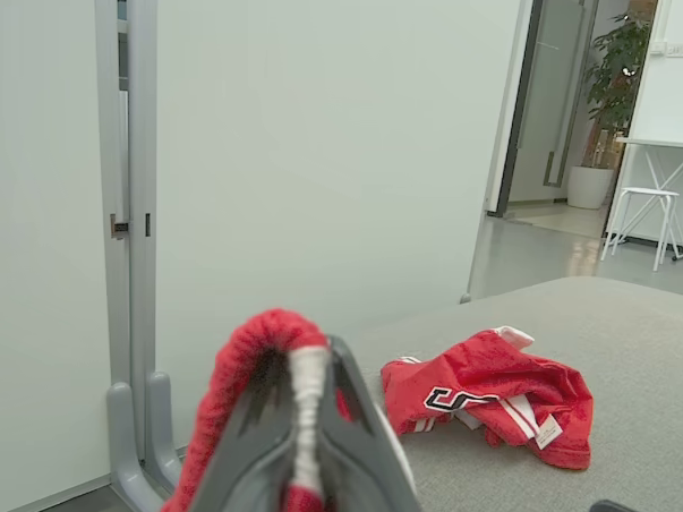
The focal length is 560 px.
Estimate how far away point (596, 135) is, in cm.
504.2
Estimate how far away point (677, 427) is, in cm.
60.5
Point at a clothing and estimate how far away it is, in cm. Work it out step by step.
Position in the image: (511, 393)
Edge pixels: (384, 366), (593, 409)
Apparent span = sqrt((593 - 384)^2 + (409 - 366)^2) = 213 px
Physical span ≈ 20.3 cm
Distance from the camera = focal length * physical span / apparent span = 560 * 20.3 / 213 = 53.4 cm
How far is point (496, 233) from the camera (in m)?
4.123
